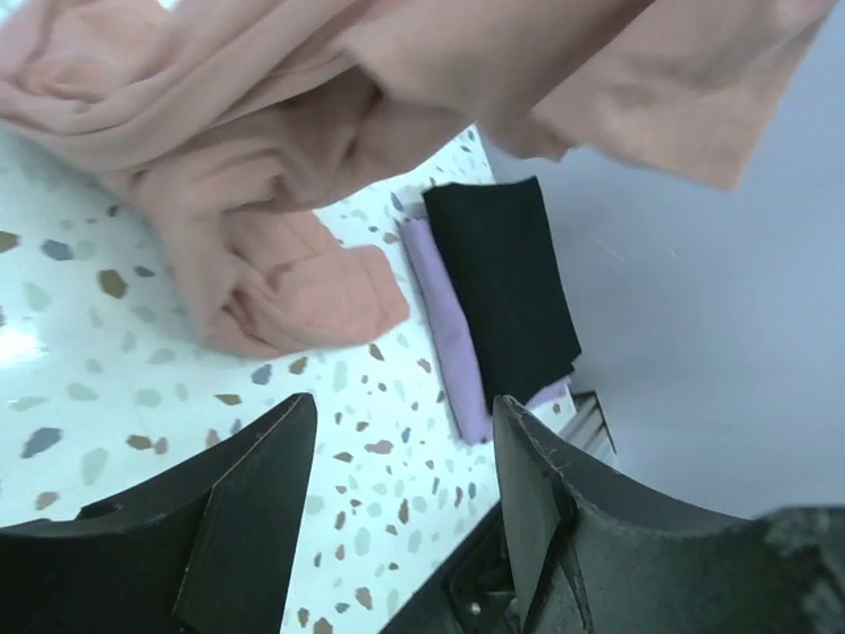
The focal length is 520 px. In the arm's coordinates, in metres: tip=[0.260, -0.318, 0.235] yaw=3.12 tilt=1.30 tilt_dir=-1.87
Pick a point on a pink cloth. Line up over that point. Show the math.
Pink cloth: pixel (225, 112)
Going straight down, the gripper lands at: (133, 455)
Gap right in the image ~ -0.037 m (measured parallel to the ground, though from here the point appears right of the landing spot)
Gap up in the image ~ 0.128 m
Image right, in the arm's axes = (cos(yaw), sin(yaw)) = (cos(3.12), sin(3.12)) = (-1.000, 0.022)
Image up, in the arm's axes = (-sin(yaw), cos(yaw)) = (-0.022, -1.000)
Move = gap right * image right + gap up * image up = -0.037 * (-1.000, 0.022) + 0.128 * (-0.022, -1.000) = (0.034, -0.129) m
Target = tip + move = (0.260, -0.318) + (0.034, -0.129) = (0.294, -0.447) m
Length of the move = sqrt(0.034**2 + (-0.129)**2) = 0.133 m
Lined up before moving (within 0.02 m)? 0.133 >= 0.02, so no
